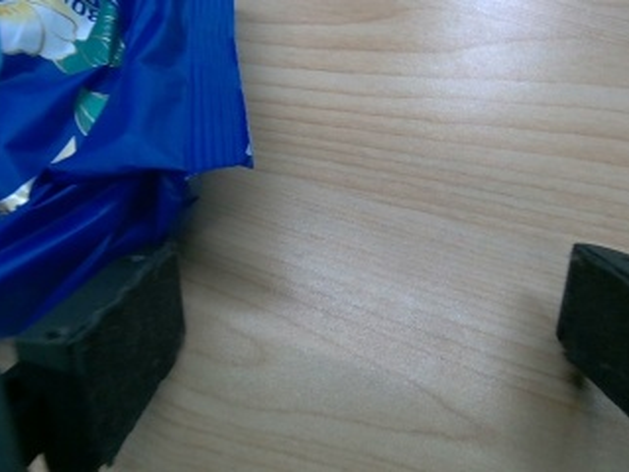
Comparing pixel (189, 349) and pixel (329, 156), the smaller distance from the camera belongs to pixel (189, 349).
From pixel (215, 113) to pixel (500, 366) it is 0.08 m.
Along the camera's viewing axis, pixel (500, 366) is 0.09 m out.
